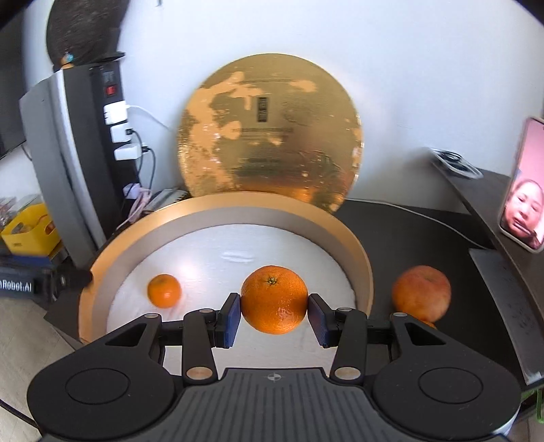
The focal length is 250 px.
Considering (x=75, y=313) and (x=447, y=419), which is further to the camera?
(x=75, y=313)

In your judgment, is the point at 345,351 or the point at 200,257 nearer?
the point at 345,351

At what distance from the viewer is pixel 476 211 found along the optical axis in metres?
0.278

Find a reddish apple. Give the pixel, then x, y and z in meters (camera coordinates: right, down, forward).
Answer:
(422,293), at (0.175, 0.068, 0.263)

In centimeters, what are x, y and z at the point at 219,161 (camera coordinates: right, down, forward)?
(-11.1, -14.6, 46.5)

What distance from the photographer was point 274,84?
39.7 centimetres

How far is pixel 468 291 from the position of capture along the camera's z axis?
1.056ft

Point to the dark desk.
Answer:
[425,231]

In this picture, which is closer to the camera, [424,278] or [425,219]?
[424,278]

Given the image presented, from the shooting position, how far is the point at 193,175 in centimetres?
48.5

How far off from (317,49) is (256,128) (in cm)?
20.9

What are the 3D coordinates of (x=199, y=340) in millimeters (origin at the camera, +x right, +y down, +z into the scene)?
(-25, 33, 73)

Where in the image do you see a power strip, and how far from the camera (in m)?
(105, 78), 0.377 m

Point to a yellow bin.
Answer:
(31,228)

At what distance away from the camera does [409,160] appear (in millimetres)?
485

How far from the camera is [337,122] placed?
15.74 inches

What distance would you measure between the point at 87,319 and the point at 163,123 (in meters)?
0.489

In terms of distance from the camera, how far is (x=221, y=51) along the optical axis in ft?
1.367

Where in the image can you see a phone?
(524, 190)

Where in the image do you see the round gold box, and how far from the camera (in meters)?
(360, 272), 0.296 meters

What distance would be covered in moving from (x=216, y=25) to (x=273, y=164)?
0.341 meters

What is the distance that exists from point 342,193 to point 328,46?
0.987ft

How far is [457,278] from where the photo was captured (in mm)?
348
